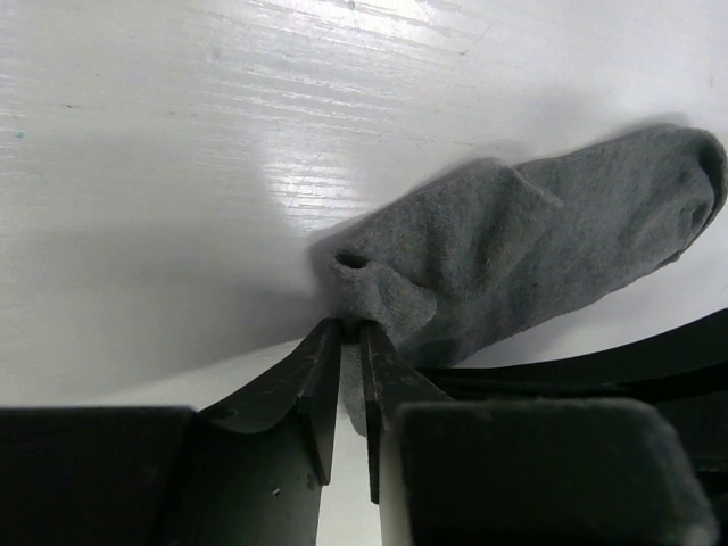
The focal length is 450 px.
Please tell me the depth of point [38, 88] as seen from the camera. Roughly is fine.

~9 centimeters.

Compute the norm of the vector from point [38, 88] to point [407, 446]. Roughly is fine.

~10 centimeters.

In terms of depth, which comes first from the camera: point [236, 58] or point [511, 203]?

Point [236, 58].

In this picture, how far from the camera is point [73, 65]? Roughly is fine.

~9 centimeters.

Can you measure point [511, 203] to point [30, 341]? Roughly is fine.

~15 centimeters.

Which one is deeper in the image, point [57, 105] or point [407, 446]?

Point [57, 105].

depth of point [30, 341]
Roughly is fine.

~11 centimeters.

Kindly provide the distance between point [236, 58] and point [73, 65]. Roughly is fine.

~3 centimeters.

